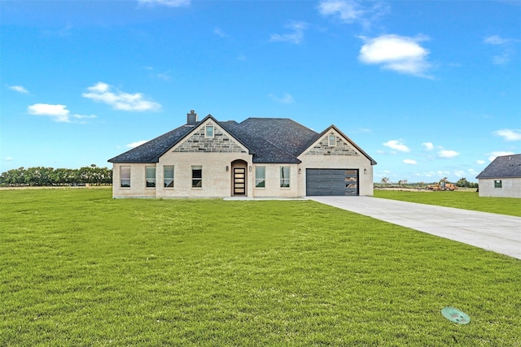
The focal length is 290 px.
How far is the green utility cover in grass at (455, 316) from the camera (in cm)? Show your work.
Endpoints: (441, 309), (469, 322)
True size ≈ 40.6 cm
Size in pixels = √((469 − 441)² + (322 − 309)²) = 31 px
Depth = focal length × true size / size in pixels = 290 × 40.6 / 31 = 379.8 cm
